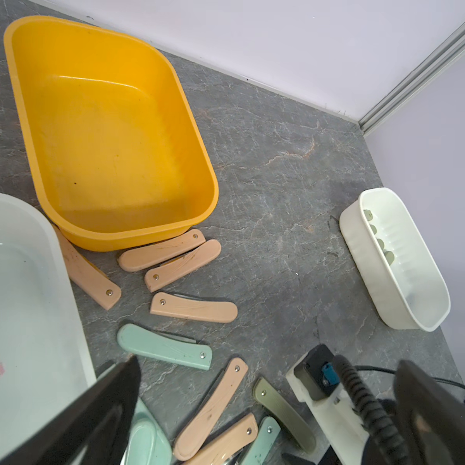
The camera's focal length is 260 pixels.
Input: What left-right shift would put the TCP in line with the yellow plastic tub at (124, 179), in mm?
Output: Probably 162 mm to the left.
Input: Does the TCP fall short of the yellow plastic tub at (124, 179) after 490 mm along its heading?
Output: no
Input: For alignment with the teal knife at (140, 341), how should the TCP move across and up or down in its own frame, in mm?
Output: The sideways and vertical offset from the gripper's axis to the teal knife at (140, 341) is 116 mm to the left and 119 mm down.
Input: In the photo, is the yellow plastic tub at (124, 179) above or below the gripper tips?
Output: In the photo, the yellow plastic tub at (124, 179) is above the gripper tips.
